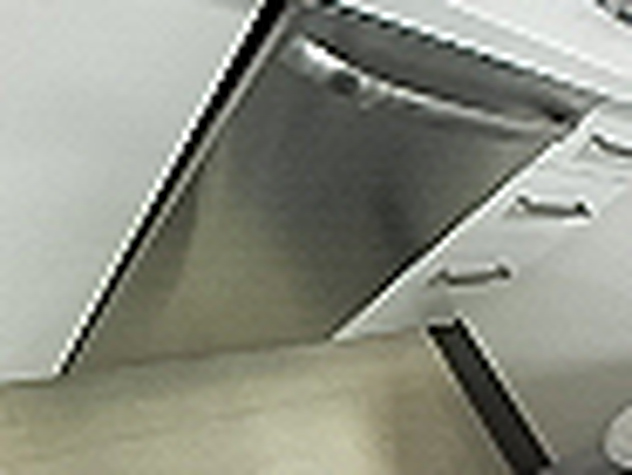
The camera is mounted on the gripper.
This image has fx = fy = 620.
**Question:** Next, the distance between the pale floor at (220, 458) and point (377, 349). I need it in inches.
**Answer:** 23.8 inches or so.

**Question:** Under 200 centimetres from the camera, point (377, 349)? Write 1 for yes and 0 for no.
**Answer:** 1

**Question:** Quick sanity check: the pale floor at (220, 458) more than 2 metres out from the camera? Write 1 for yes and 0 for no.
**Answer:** 0

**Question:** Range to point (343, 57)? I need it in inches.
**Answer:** Around 24.5 inches.

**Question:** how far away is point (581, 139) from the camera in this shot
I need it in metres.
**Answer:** Approximately 1.086 metres.

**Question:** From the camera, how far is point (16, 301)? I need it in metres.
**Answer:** Close to 0.798 metres.

